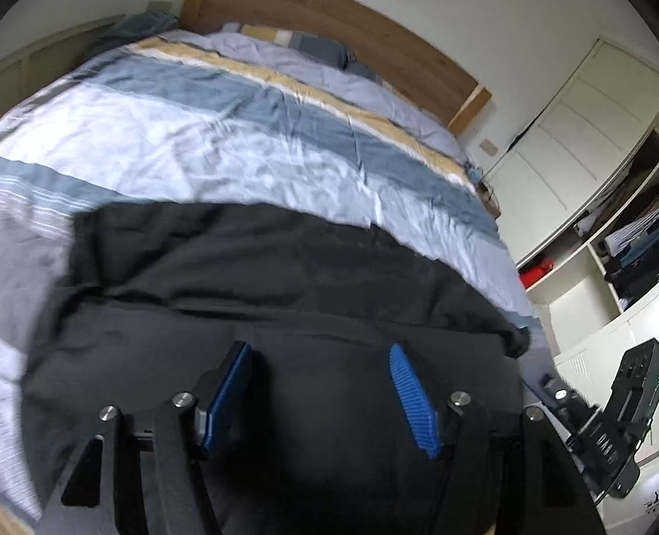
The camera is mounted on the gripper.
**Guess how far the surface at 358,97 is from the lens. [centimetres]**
102.4

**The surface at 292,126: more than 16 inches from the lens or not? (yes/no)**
Yes.

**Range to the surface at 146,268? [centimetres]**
14.2

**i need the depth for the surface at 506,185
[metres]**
1.617

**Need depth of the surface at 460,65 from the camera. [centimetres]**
116.0

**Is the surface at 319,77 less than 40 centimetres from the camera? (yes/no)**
No.

